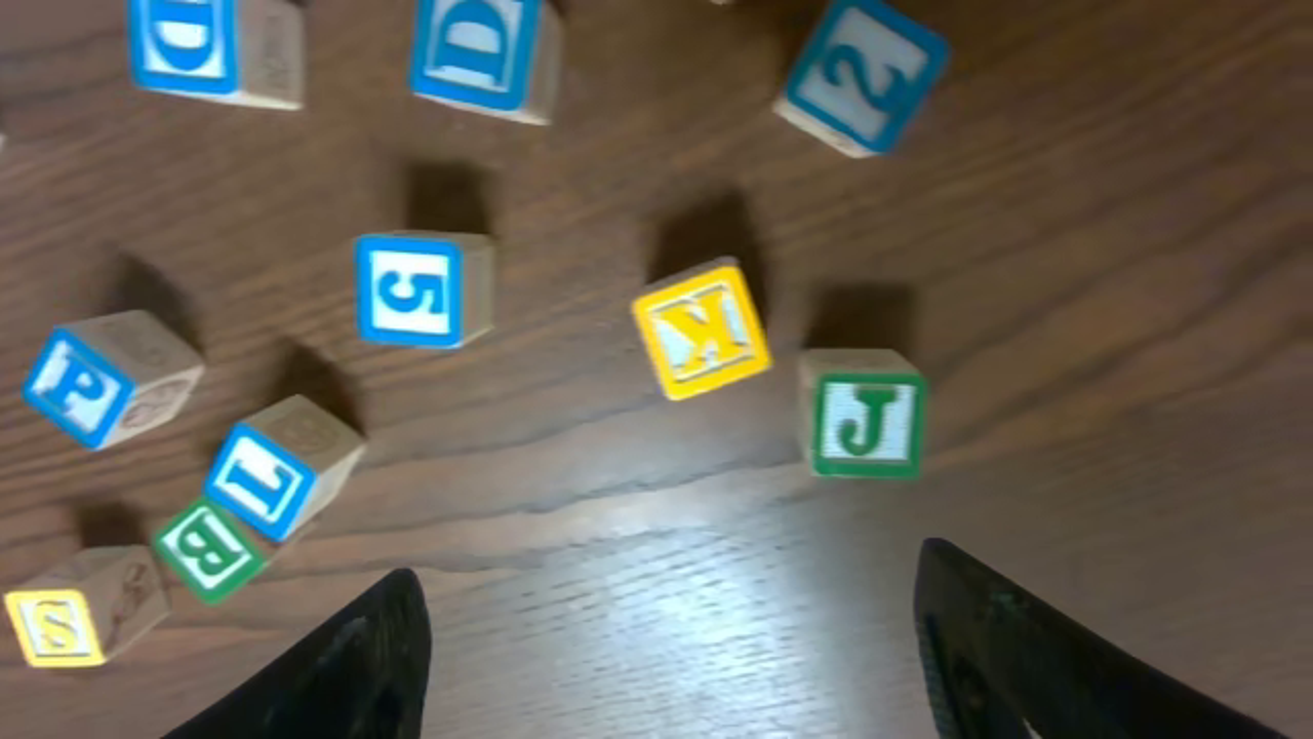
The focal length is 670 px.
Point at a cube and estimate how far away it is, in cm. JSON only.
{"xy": [115, 372], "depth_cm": 20.2}
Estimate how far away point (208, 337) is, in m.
0.229
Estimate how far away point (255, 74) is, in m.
0.182
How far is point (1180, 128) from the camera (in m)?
0.183
